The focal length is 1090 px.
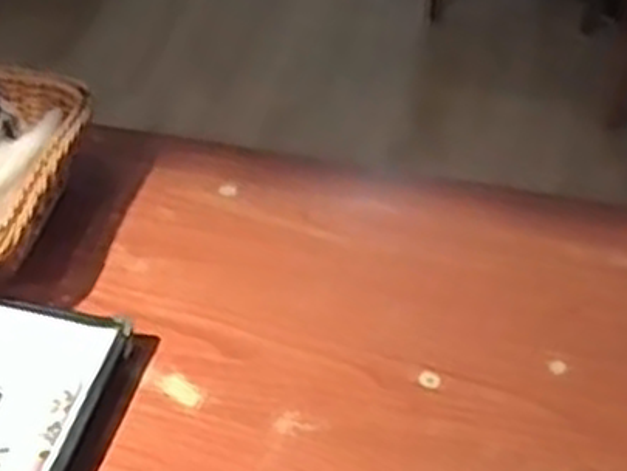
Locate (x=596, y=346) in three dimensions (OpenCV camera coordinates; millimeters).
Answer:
(176, 71, 707)

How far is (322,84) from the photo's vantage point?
95.21 inches

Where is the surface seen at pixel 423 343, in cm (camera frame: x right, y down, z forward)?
(7.0, 6.9, 70.9)

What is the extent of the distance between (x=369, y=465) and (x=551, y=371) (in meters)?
0.136

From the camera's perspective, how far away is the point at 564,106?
7.690 feet

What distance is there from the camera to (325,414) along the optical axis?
662 mm

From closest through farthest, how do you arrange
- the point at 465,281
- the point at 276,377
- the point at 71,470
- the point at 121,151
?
1. the point at 71,470
2. the point at 276,377
3. the point at 465,281
4. the point at 121,151

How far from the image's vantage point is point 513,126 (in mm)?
2349

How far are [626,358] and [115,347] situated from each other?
1.034ft

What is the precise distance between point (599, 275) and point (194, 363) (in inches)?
10.89

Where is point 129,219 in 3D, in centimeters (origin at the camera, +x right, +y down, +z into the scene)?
(-13.3, -1.2, 78.9)

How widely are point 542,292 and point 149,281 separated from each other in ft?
0.864

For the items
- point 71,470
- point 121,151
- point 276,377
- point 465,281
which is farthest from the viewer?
point 121,151

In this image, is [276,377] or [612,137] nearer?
[276,377]

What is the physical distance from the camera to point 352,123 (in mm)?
2359

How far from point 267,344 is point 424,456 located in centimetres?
12.9

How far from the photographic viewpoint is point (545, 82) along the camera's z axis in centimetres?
240.9

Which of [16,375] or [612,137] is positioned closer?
[16,375]

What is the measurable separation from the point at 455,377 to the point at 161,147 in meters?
0.305

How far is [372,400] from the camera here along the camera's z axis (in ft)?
2.206

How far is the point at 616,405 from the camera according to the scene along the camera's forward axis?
2.192 feet

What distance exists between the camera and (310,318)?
2.359ft

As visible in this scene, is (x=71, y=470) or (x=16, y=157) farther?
(x=16, y=157)
